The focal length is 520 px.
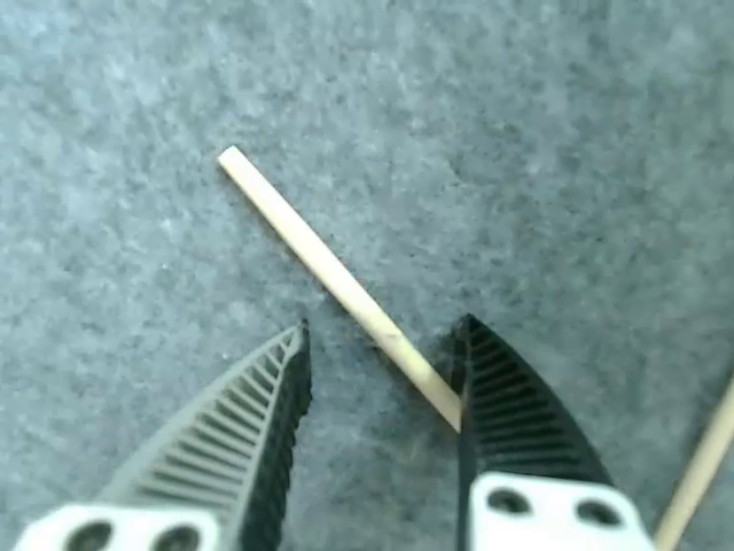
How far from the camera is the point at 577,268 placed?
4.67 inches

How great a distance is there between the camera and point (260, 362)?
10.6cm

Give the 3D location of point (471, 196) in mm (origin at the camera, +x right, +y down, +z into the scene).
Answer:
(23, -17, 111)

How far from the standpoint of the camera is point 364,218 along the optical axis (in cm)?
11.0

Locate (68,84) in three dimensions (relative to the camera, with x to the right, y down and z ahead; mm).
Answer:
(-55, -36, 96)

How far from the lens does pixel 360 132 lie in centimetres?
10.5

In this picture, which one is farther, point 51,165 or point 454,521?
point 454,521

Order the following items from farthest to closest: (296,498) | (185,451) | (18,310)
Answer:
(296,498) → (18,310) → (185,451)

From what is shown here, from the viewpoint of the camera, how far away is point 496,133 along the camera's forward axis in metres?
0.107

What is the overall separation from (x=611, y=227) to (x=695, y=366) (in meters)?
0.046

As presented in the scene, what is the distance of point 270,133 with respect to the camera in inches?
4.06

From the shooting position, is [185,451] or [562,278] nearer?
[185,451]

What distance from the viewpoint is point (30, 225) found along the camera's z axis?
10.3cm

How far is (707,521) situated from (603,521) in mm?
103

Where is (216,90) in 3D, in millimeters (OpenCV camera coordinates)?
(-29, -36, 100)

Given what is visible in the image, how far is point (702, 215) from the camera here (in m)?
0.118

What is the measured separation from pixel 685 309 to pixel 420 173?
74mm

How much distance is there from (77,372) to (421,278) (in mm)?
78

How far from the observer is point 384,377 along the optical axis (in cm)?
12.2

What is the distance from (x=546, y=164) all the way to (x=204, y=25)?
0.073 meters

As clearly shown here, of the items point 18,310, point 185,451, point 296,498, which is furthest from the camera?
point 296,498

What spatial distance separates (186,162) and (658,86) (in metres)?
0.098
